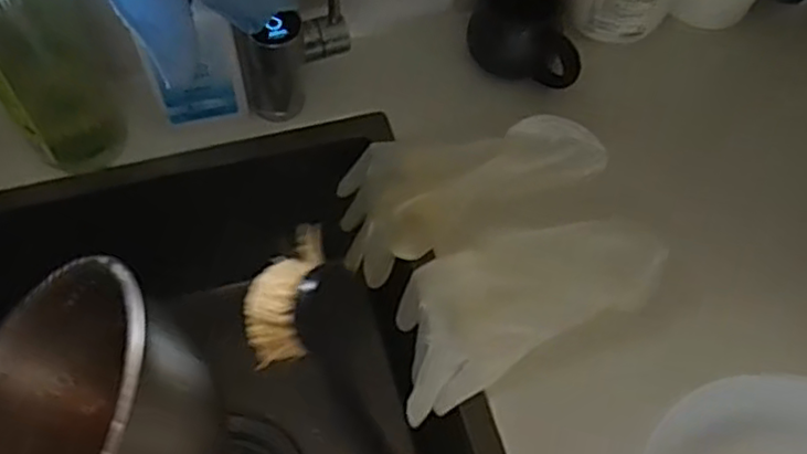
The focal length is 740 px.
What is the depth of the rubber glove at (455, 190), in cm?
58.4
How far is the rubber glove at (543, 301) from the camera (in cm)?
53.3
